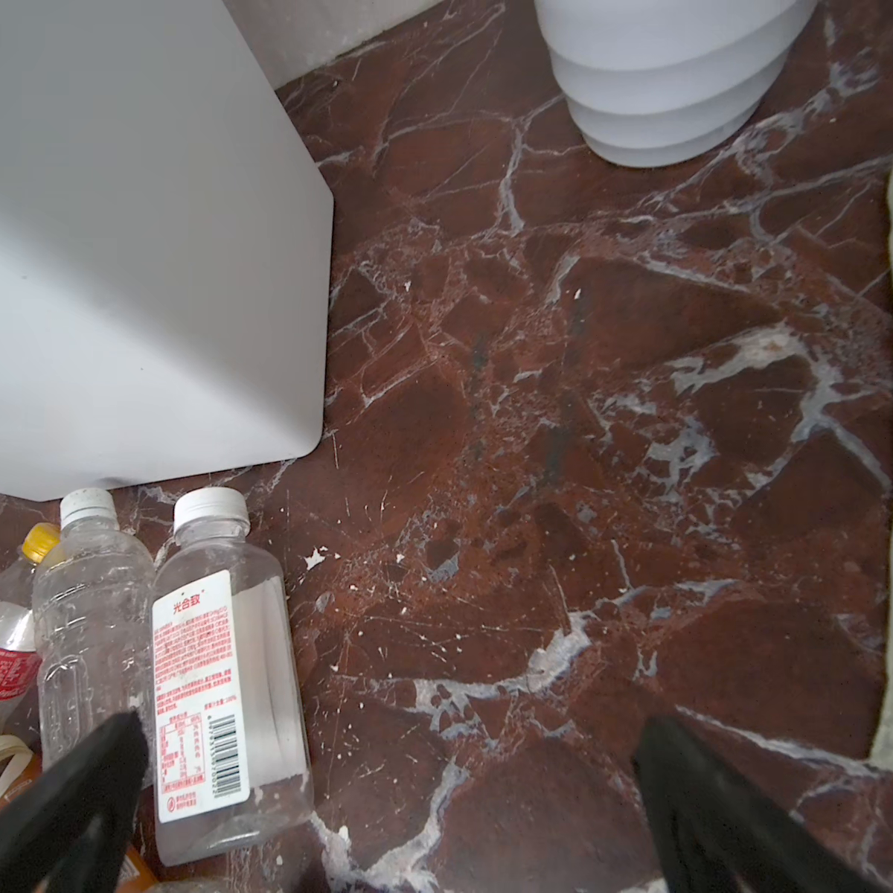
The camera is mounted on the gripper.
(1) Which edge of the photo, right or left, is the white cap at (211, 500) farther from?
Solution: right
(2) To get the white cap at (211, 500) out of the picture by the longest sideways route, do I slide it left or right?
Solution: right
